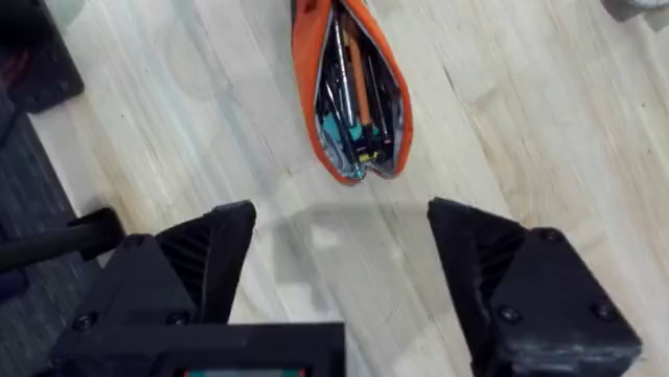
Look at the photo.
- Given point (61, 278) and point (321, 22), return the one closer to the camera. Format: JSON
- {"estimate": "point (321, 22)"}
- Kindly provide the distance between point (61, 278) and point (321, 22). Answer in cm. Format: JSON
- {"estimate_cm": 131}
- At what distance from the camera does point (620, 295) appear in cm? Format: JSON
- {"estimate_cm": 44}
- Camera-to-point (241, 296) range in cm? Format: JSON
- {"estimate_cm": 44}
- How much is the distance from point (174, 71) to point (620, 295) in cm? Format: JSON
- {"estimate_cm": 57}
